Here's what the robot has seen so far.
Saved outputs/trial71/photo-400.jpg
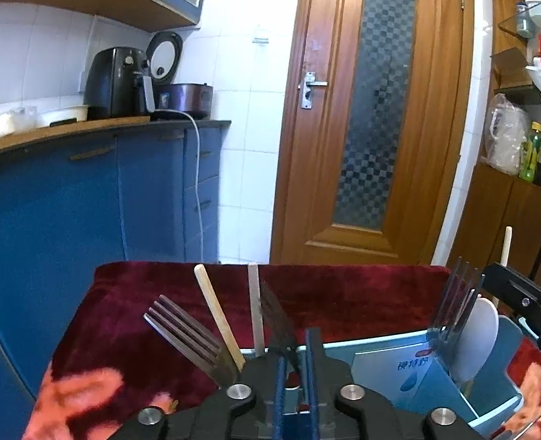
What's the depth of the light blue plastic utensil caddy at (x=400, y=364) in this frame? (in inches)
5.5 inches.

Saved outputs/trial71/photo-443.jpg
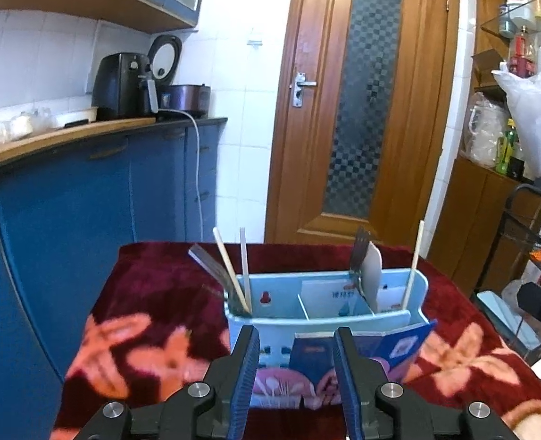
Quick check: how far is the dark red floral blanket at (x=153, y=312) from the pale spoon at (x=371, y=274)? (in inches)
10.5 inches.

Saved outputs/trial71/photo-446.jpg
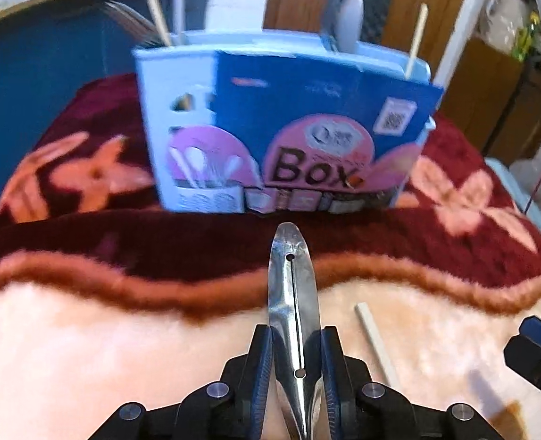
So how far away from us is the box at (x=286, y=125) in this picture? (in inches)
5.6 inches.

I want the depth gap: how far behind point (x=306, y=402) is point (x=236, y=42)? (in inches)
3.0 inches.

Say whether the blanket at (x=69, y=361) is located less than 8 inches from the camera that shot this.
Yes.

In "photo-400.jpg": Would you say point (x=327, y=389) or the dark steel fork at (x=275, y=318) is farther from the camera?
The dark steel fork at (x=275, y=318).

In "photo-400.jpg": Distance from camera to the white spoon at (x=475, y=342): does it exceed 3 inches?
Yes.

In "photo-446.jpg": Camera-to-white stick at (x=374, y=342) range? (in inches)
5.3 inches.

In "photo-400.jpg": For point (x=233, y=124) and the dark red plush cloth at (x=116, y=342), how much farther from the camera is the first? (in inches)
44.9 inches.

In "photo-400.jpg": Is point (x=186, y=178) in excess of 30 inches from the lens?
Yes.

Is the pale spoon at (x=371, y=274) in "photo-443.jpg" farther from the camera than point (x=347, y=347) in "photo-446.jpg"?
Yes.

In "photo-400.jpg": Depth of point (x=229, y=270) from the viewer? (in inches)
15.5 inches.

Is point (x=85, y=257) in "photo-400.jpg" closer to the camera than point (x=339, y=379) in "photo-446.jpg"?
No.

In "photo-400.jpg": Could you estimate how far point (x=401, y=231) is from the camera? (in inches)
53.5 inches.

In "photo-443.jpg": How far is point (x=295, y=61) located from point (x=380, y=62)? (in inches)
16.4 inches.

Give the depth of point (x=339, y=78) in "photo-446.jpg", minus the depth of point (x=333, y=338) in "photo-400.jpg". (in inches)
-6.3 inches.

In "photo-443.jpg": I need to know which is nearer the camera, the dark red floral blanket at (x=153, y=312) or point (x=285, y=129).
The dark red floral blanket at (x=153, y=312).

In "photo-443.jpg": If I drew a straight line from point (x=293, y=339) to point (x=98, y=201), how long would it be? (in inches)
27.4 inches.

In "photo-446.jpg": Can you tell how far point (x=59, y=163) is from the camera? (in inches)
8.7 inches.

